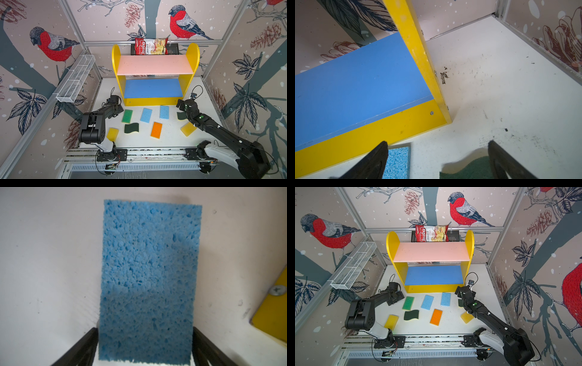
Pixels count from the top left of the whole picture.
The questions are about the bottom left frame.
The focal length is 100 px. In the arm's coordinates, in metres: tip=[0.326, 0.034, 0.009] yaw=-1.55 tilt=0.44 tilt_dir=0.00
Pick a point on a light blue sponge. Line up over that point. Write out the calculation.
Light blue sponge: at (147, 272)
Spot straight below the gripper: (141, 332)
Offset right in the picture ≈ 0.004 m
Offset up in the picture ≈ 0.052 m
Picture right, in the arm's axes = (cos(yaw), sin(yaw)) = (cos(-1.55), sin(-1.55)) = (0.021, -1.000)
Picture up, in the arm's axes = (-sin(yaw), cos(yaw)) = (1.000, 0.021)
Move = offset right * picture right + offset up * picture up = 0.004 * (0.021, -1.000) + 0.052 * (1.000, 0.021) = (0.052, -0.003) m
Target = tip + move = (0.326, 0.034) + (0.052, -0.003) = (0.378, 0.031) m
Length of the move = sqrt(0.052^2 + (-0.003)^2) = 0.052 m
Lined up before the move (within 0.02 m)? 0.052 >= 0.02, so no
